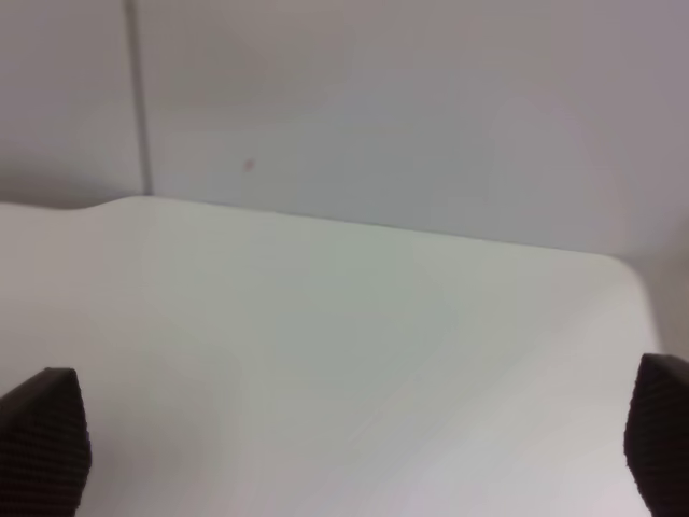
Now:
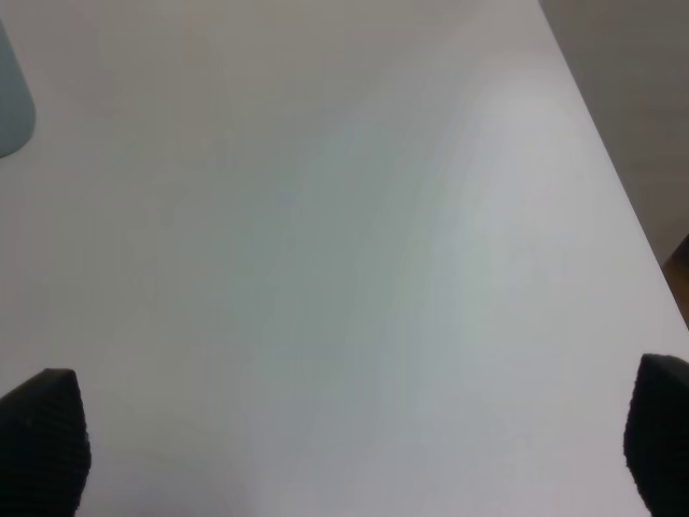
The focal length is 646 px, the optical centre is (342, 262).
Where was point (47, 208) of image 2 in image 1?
out of view
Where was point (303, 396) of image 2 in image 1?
out of view
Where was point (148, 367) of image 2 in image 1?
out of view
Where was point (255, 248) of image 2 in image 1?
out of view
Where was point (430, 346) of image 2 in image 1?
out of view
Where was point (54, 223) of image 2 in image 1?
out of view
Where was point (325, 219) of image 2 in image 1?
out of view
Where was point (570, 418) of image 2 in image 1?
out of view
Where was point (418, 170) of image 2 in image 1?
out of view
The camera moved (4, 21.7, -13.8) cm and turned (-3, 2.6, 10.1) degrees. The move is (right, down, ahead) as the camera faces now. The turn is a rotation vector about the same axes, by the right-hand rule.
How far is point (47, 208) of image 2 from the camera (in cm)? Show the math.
In image 1: out of view, so can't triangulate
Estimated depth ≈ 41.6 cm
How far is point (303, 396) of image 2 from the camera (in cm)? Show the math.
In image 1: out of view, so can't triangulate
Estimated depth ≈ 34.5 cm
